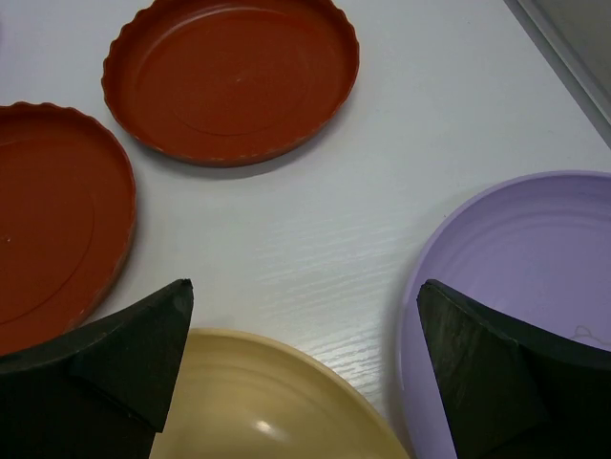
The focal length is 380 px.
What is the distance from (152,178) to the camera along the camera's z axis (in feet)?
0.772

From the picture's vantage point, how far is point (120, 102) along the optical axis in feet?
0.827

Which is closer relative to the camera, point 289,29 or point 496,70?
point 496,70

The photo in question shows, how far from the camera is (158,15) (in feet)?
0.939

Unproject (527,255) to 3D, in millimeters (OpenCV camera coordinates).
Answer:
(118, 12, 205)

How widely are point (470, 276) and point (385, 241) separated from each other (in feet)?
0.162

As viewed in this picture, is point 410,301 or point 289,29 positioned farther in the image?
point 289,29

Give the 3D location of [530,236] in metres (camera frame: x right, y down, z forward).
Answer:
(0.122, 0.001, 0.209)

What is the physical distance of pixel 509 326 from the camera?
0.095 meters

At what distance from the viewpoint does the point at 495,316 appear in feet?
0.338

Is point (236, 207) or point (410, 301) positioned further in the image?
point (236, 207)

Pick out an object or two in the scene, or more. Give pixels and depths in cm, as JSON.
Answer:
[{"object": "dark red plate", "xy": [234, 76], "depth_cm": 27.1}]

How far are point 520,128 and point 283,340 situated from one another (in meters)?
0.206

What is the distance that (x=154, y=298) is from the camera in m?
0.121

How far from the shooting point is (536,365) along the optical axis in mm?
74

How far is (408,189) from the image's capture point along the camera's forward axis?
0.231m

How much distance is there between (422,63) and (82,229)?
0.837 feet

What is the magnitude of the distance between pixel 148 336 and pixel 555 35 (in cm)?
35.1
